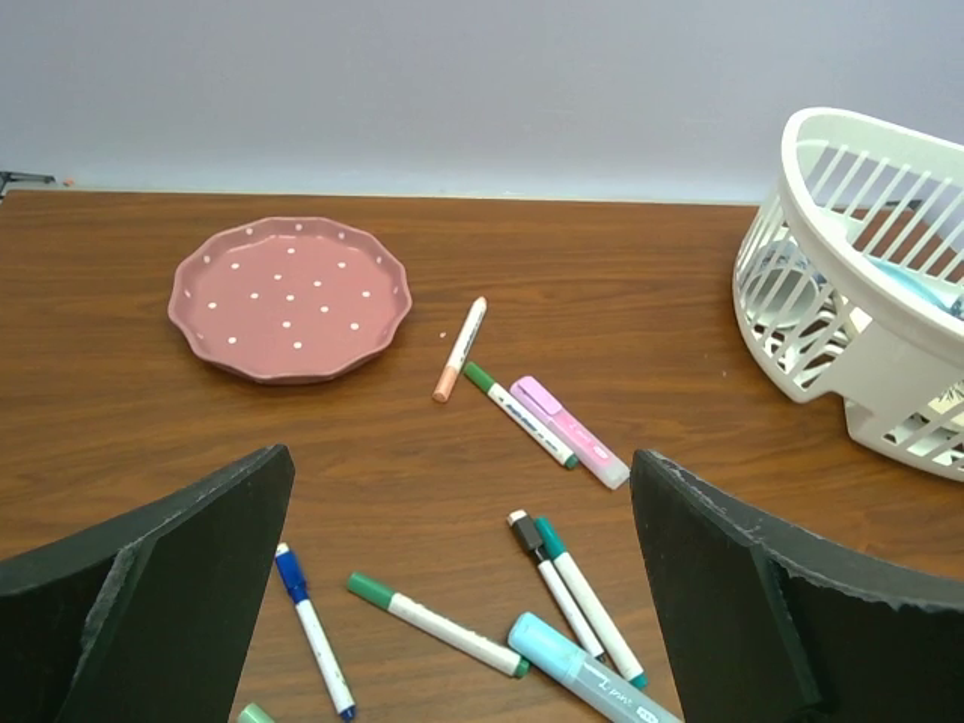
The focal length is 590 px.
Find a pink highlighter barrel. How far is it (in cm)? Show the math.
Position in the image: (527, 390)
Edge pixels: (516, 380), (623, 482)
Size in pixels = √((623 − 516)² + (482 − 380)²) = 148 px
True size ≈ 11.7 cm
Depth = focal length × true size ÷ size in pixels = 590 × 11.7 ÷ 148 = 46.6 cm
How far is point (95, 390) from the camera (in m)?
0.431
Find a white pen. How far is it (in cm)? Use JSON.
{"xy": [476, 312], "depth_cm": 53.7}
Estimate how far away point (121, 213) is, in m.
0.556
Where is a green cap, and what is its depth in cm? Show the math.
Position in the image: (363, 586)
Edge pixels: (348, 579), (390, 600)
Size in pixels = √((390 − 348)² + (600 − 579)²) = 47 px
True size ≈ 3.0 cm
Depth = focal length × true size ÷ size in pixels = 590 × 3.0 ÷ 47 = 37.7 cm
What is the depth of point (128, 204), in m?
0.566
